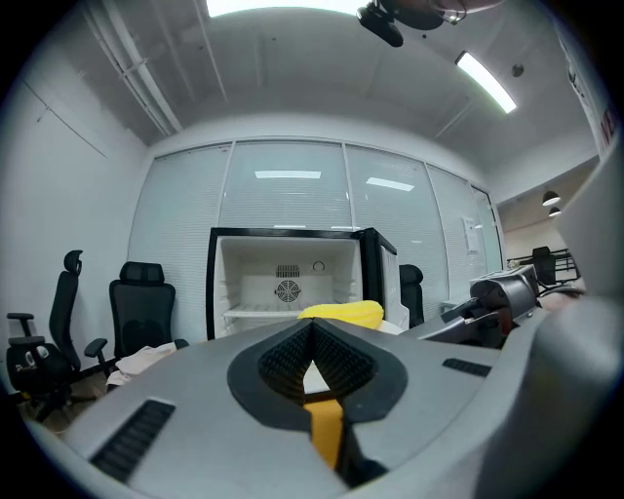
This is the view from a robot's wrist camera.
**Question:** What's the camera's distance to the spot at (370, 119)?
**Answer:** Approximately 144 centimeters

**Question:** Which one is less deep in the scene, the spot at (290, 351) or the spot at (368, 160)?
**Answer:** The spot at (290, 351)

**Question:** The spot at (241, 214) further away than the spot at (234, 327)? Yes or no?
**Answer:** Yes

